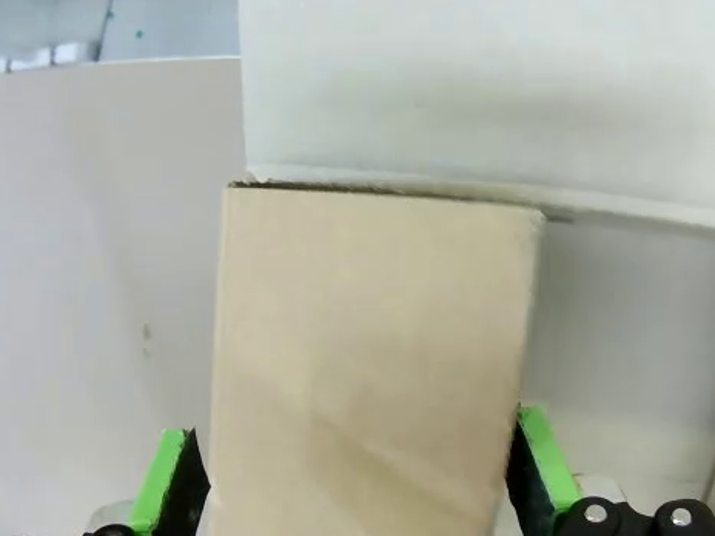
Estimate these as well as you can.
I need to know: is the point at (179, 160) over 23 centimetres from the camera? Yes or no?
Yes

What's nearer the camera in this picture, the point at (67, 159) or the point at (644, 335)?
The point at (644, 335)

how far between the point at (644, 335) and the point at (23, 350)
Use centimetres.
42.0 centimetres

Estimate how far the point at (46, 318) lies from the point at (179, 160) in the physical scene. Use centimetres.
16.4 centimetres

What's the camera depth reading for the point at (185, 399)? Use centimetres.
33.2 centimetres

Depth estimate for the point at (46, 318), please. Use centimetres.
36.4 centimetres

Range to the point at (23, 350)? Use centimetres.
37.7 centimetres

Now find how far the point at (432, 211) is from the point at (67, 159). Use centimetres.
29.9 centimetres

